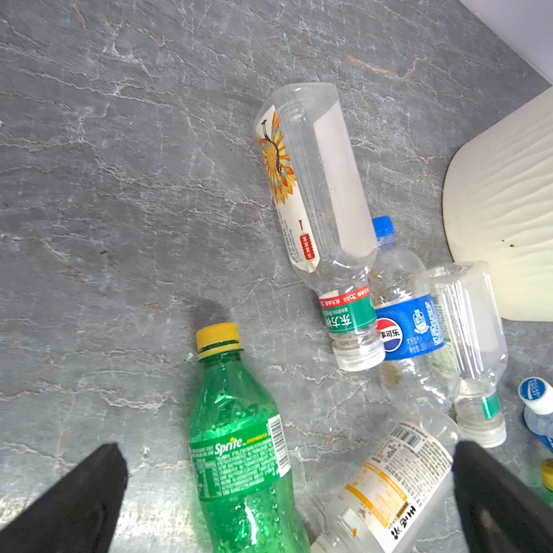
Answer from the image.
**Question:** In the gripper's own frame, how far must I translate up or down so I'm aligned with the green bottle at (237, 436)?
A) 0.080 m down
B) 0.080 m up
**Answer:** A) 0.080 m down

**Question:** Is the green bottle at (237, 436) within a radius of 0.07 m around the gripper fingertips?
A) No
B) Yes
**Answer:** A) No

